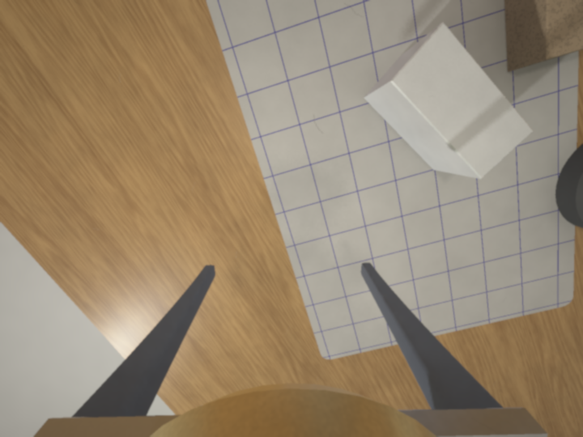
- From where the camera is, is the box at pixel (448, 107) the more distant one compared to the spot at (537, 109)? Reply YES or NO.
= NO
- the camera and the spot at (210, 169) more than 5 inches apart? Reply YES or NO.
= YES
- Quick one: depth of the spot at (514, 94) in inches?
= 8.0
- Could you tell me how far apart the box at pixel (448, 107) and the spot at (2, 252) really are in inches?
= 63.3
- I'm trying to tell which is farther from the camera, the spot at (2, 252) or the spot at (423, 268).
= spot at (2, 252)
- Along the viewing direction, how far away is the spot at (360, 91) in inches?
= 8.0
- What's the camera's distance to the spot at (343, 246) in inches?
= 9.5
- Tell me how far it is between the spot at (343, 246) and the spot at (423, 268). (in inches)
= 3.2
